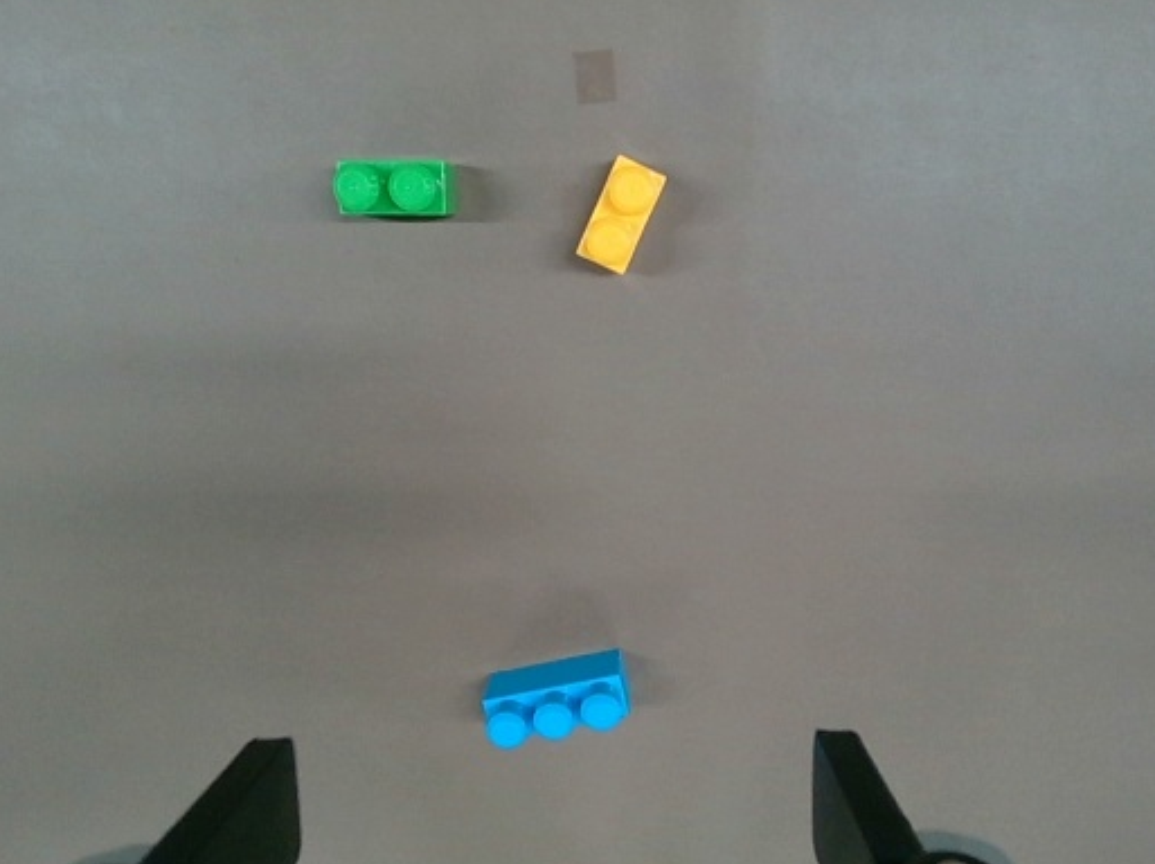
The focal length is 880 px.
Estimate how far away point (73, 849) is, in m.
0.66
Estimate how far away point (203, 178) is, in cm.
54.3
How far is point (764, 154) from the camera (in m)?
0.54
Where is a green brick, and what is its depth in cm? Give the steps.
Position in the image: (370, 187)
Edges: (334, 187), (453, 187)
Span in the image = 453 − 334 = 119 px
Actual span ≈ 6.7 cm
Depth = focal length × actual span ÷ span in the image = 880 × 6.7 ÷ 119 = 49.5 cm
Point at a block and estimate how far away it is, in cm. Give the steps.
Position in the image: (545, 698)
Edges: (486, 713), (627, 686)
Span in the image = √((627 − 486)² + (713 − 686)²) = 144 px
Actual span ≈ 9.5 cm
Depth = focal length × actual span ÷ span in the image = 880 × 9.5 ÷ 144 = 58.1 cm
